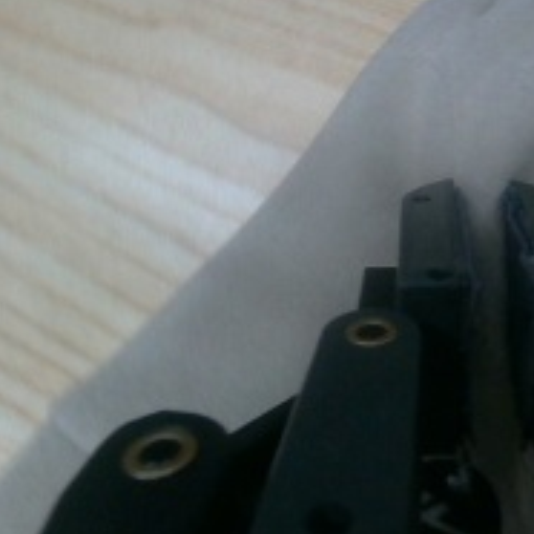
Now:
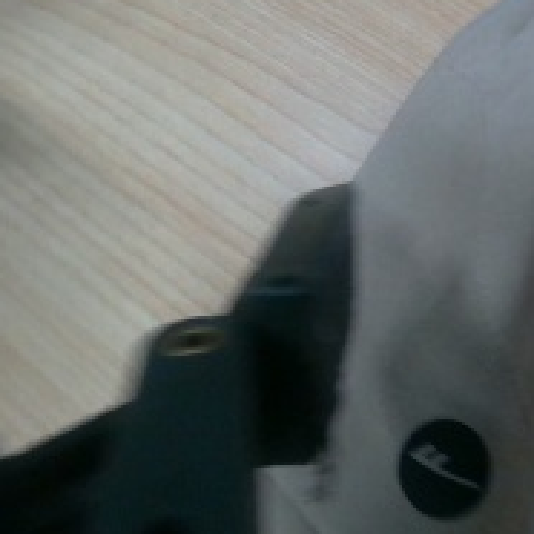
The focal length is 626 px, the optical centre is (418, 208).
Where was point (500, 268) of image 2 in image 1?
out of view
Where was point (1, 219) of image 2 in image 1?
out of view
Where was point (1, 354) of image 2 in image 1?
out of view
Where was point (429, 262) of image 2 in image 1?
out of view
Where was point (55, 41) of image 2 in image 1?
out of view
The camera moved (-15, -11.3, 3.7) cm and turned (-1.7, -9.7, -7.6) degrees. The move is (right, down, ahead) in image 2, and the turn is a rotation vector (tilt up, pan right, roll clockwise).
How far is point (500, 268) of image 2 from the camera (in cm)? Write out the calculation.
Match in image 1: out of view, so can't triangulate
Estimated depth ≈ 10.5 cm
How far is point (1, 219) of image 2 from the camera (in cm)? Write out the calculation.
Match in image 1: out of view, so can't triangulate
Estimated depth ≈ 16.9 cm
